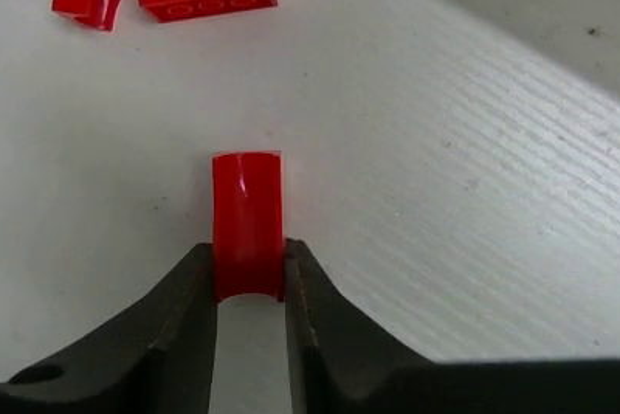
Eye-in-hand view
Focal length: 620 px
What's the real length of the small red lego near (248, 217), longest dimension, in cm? 3 centimetres
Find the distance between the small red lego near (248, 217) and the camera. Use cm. 14 centimetres
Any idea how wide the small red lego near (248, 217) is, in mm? 16 millimetres
